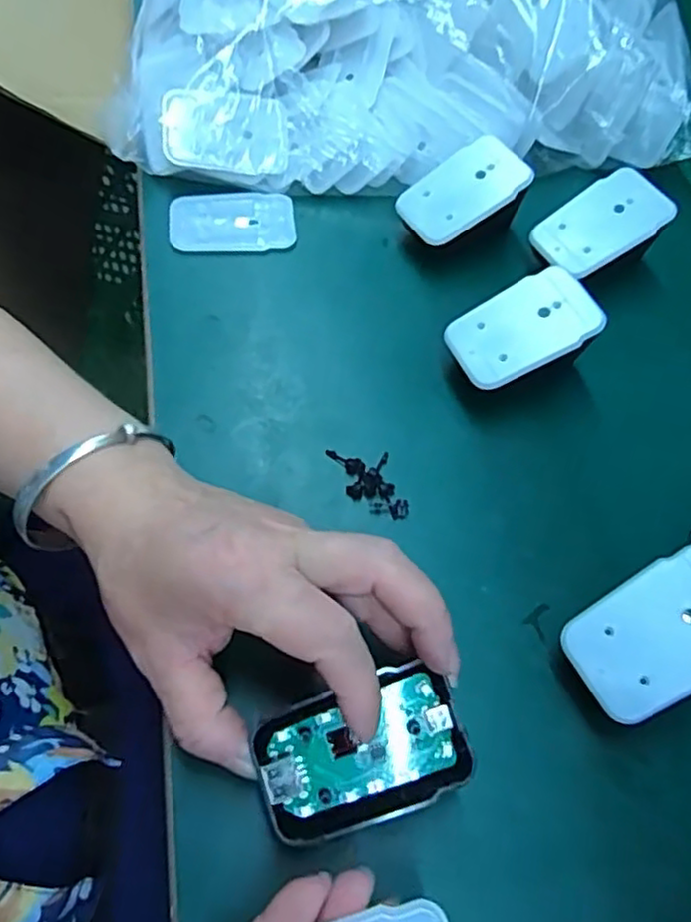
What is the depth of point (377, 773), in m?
0.229
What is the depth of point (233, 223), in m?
0.391
